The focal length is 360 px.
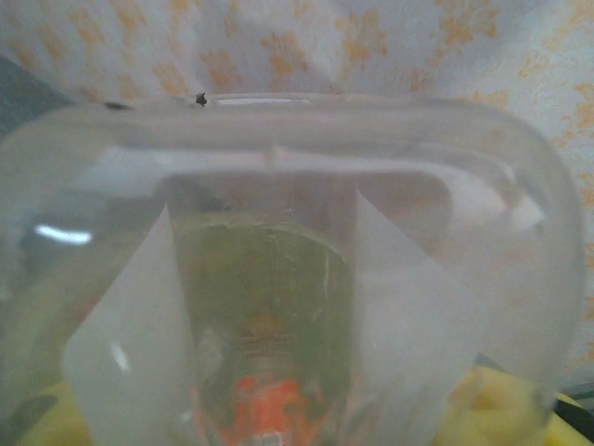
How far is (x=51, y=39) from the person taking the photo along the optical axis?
54.8 centimetres

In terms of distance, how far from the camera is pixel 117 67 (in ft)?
1.736

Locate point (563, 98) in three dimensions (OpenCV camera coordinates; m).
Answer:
(0.234, -0.108, 0.320)

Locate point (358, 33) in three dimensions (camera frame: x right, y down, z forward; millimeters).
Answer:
(57, -184, 358)

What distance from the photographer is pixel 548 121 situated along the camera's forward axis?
0.337 meters

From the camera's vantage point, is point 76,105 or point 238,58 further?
point 76,105

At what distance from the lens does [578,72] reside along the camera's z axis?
303mm

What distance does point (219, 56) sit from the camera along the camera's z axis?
44.3 cm

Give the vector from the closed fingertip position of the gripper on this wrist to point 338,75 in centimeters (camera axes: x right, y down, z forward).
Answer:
(4.1, -19.3, 30.2)

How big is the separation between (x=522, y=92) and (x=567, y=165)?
0.297 feet

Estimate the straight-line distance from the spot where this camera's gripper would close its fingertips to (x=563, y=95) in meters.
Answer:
0.354

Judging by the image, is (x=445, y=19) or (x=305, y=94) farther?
(x=305, y=94)

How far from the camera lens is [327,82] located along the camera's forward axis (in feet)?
1.332

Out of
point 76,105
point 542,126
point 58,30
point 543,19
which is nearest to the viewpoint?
point 543,19

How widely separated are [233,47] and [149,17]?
4.74 inches

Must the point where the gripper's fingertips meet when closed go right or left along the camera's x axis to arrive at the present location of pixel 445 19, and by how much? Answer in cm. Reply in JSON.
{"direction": "right", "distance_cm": 12.7}

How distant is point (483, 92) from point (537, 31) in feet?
0.205

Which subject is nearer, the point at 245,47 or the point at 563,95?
the point at 563,95

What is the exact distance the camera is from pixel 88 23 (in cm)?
49.7

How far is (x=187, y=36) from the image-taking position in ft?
1.454

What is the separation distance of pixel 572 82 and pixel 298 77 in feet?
0.866

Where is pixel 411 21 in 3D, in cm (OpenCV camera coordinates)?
(10.2, -18.2, 33.0)

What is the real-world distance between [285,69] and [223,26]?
0.284ft

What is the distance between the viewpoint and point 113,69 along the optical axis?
0.534 metres

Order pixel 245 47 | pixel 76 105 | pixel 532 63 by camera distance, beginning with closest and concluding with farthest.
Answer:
pixel 532 63 < pixel 245 47 < pixel 76 105

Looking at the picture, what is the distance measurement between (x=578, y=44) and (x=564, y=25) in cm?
1.9
